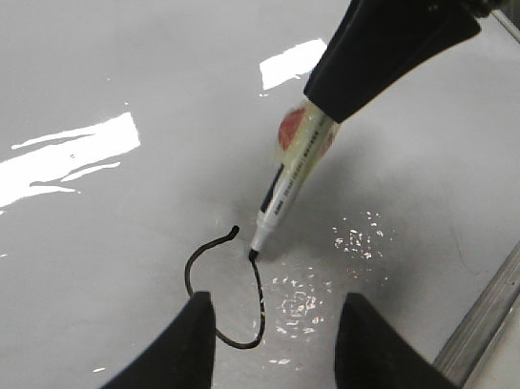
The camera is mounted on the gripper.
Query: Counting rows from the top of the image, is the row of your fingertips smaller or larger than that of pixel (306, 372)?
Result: Smaller.
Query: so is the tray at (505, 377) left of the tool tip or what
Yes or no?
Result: No.
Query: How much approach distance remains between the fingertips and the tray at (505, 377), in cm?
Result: 27.4
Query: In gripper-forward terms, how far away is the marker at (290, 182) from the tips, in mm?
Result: 132
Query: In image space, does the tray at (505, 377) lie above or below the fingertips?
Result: Below.
